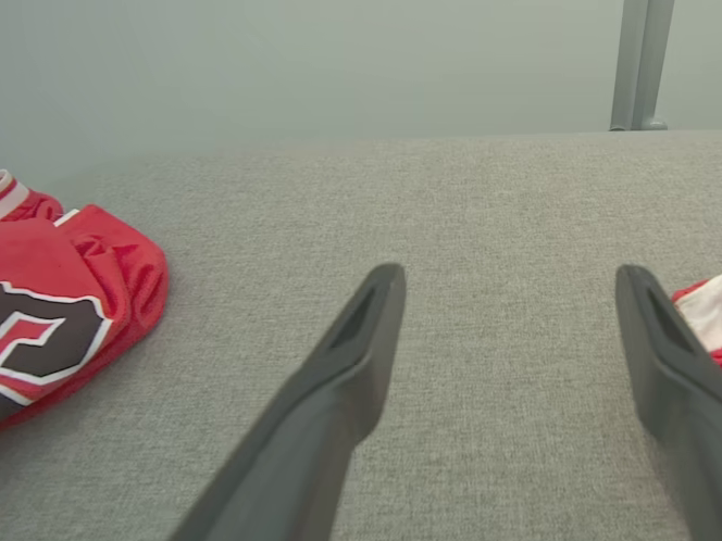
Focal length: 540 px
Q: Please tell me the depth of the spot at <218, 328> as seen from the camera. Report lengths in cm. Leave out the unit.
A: 26.7
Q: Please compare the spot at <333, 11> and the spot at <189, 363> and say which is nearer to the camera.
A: spot at <189, 363>
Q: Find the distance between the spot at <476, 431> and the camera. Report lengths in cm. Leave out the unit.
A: 19.5
